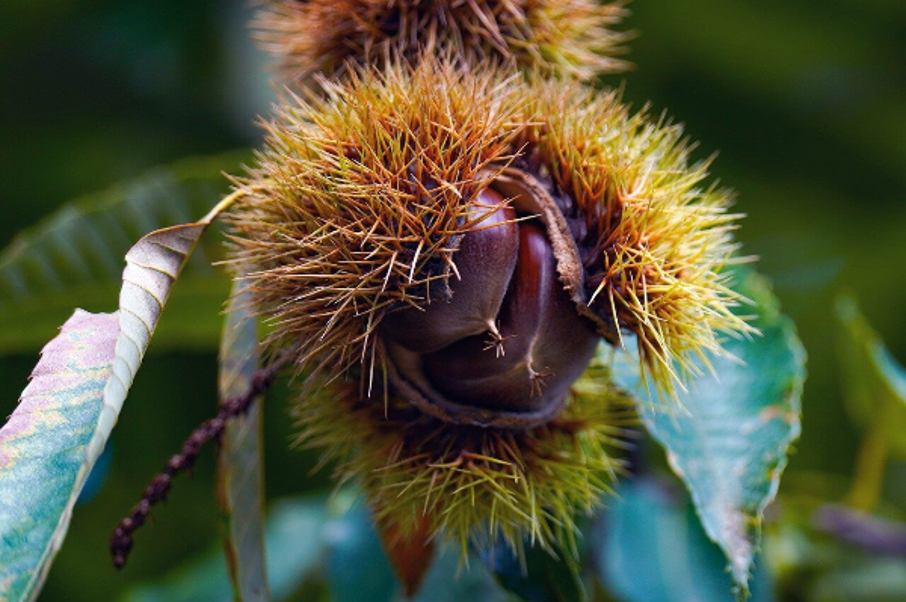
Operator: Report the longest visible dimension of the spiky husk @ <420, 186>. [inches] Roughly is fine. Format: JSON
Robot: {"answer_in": 3}
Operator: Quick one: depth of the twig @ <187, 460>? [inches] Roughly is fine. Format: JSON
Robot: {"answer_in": 8}
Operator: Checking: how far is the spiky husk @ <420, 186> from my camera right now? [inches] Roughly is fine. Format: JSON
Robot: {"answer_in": 7}
